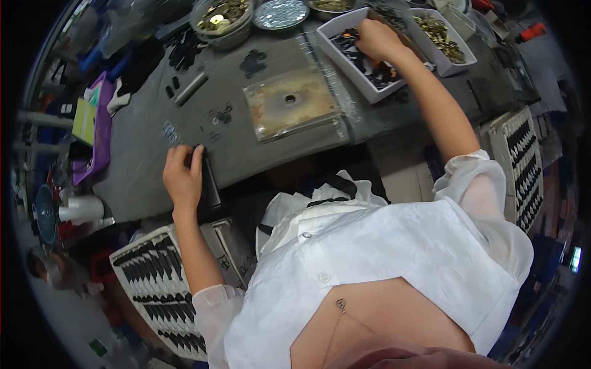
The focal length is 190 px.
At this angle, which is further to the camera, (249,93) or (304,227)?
(249,93)

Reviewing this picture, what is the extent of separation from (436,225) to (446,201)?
0.032 metres

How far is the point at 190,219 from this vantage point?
27.3 centimetres

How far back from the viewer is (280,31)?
345 mm

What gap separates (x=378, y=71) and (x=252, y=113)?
0.265 m

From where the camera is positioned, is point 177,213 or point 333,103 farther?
point 333,103

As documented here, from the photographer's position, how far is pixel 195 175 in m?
0.285

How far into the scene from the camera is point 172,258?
401 mm

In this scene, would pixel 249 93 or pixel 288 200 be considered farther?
pixel 288 200

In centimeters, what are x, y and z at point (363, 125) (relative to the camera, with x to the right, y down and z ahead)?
(11.4, -9.7, 32.3)

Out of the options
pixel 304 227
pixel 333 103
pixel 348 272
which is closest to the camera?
pixel 348 272

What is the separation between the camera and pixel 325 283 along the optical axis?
0.197 meters

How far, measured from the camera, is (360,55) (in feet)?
1.036

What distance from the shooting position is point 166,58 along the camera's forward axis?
0.349m

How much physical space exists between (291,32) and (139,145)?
0.464 m

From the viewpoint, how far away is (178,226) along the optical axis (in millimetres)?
271

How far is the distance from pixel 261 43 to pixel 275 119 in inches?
8.32

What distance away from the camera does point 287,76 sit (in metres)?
0.330

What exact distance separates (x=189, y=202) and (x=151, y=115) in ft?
0.953

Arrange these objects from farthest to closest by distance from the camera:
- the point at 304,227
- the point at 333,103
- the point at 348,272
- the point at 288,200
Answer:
the point at 288,200 > the point at 333,103 > the point at 304,227 > the point at 348,272

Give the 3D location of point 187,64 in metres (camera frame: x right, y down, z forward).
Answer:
(-0.283, -0.287, 0.350)

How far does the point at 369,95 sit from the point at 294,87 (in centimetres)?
14.8

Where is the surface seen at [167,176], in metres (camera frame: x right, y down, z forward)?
(-0.220, -0.003, 0.258)
